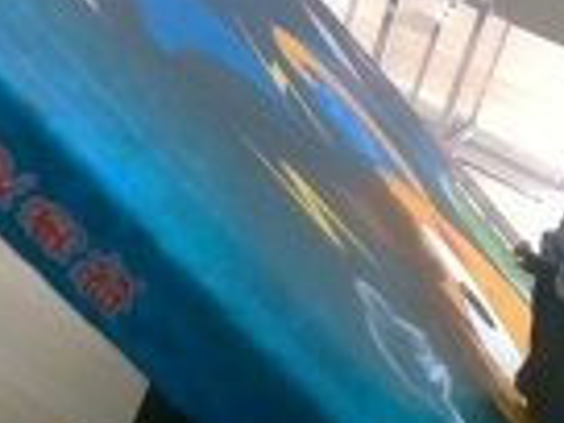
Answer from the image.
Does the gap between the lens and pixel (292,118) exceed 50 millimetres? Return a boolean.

true

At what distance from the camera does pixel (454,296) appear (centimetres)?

12.7 centimetres

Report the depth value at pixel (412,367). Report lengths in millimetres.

82 millimetres

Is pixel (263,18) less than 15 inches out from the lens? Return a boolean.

true

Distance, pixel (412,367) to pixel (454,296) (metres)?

0.047 metres

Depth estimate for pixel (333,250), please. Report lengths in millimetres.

86 millimetres

